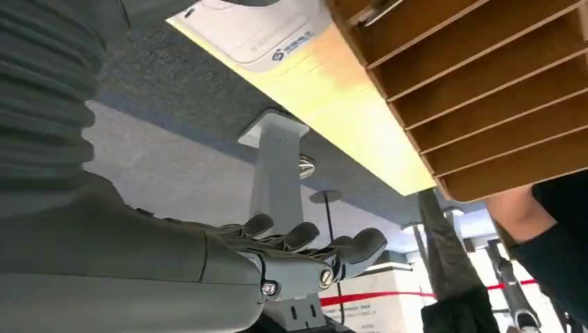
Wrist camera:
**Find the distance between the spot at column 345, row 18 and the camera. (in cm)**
Around 16.3 centimetres

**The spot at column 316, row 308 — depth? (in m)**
Around 1.192 metres

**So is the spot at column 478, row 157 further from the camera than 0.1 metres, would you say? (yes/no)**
Yes

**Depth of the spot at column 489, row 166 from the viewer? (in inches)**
Around 9.0 inches

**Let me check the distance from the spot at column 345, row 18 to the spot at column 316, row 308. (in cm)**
Around 121.2 centimetres

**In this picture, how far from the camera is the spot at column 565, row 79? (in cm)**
Around 17.7 centimetres

